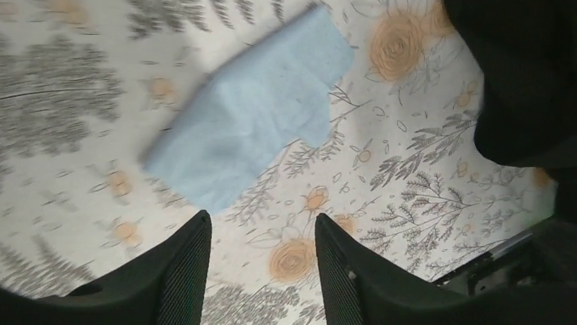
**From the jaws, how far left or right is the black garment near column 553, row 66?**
205 millimeters to the right

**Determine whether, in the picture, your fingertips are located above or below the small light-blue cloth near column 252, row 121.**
Below

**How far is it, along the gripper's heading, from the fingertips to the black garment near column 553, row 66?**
142 millimeters

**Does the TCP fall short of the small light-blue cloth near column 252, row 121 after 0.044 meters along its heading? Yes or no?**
Yes

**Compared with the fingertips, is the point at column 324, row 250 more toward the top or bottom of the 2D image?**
Bottom

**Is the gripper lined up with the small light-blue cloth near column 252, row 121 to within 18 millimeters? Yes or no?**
No

